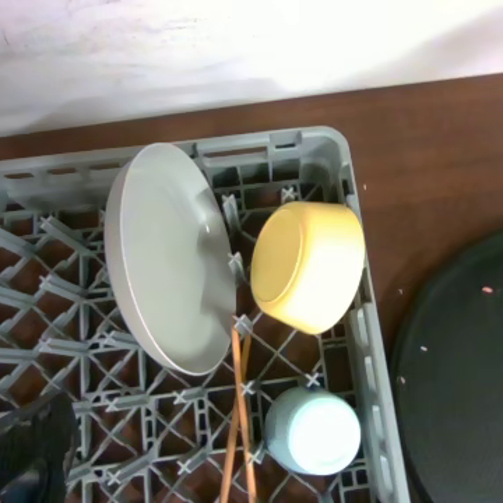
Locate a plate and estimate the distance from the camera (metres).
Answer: <166, 259>, 0.38 meters
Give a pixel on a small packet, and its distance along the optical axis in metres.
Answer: I'd need a view that shows the small packet, and this one doesn't.
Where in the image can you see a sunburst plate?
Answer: I can't find the sunburst plate in this picture.
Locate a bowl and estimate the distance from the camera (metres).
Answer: <306, 266>, 0.35 meters
